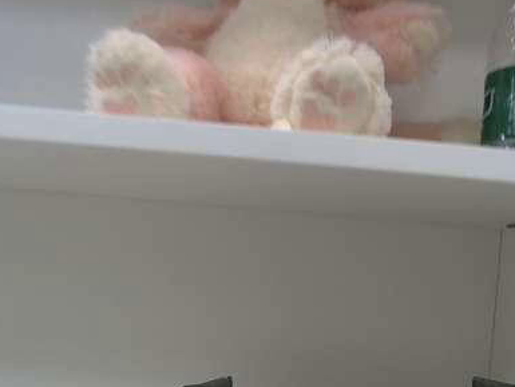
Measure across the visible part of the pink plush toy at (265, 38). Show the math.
True span ≈ 24.3 cm
Edge pixels: (102, 38), (446, 38)
Span in pixels = 446 − 102 = 344 px
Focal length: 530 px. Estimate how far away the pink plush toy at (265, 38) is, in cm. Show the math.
Depth = focal length × true span / span in pixels = 530 × 24.3 / 344 = 37.4 cm
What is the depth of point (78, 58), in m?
0.515
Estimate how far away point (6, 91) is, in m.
0.516
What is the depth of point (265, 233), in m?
0.518
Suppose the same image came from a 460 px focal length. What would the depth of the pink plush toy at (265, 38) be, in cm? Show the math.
Depth = focal length × true span / span in pixels = 460 × 24.3 / 344 = 32.5 cm
